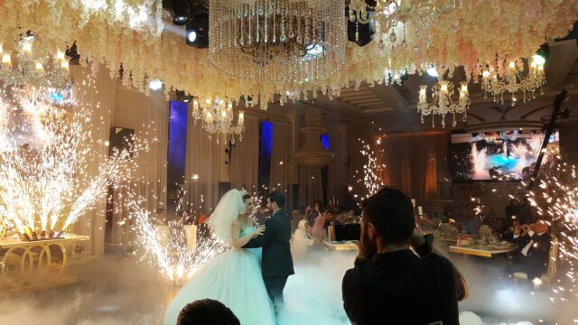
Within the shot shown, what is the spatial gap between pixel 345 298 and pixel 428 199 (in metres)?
14.6

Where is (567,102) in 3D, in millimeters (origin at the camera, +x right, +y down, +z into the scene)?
(8470, -1826, 12641)

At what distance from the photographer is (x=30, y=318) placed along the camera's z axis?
15.5 ft

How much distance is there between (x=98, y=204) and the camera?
8.73m

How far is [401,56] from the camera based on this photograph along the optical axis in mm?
5773

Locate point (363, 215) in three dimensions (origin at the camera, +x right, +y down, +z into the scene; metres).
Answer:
(0.28, 0.20, 1.57)

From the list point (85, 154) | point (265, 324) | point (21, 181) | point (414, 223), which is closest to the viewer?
point (414, 223)

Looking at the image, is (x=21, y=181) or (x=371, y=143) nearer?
(x=21, y=181)

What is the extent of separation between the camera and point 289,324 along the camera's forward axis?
4516 millimetres

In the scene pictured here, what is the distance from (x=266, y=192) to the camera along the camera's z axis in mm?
13414

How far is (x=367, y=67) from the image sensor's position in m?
6.23

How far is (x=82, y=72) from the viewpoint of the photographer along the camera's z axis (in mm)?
8508

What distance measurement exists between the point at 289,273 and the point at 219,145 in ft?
26.1

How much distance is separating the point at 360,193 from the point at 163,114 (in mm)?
9214

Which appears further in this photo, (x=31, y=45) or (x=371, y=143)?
(x=371, y=143)

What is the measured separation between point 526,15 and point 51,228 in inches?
295

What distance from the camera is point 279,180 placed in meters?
14.1

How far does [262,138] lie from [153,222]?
487cm

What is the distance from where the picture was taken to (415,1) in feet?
12.6

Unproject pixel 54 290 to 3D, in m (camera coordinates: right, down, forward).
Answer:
(-3.44, 1.88, 6.10)

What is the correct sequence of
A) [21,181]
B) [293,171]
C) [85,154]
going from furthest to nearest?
[293,171]
[85,154]
[21,181]

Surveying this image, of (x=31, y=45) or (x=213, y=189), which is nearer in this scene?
(x=31, y=45)

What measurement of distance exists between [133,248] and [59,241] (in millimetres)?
2685
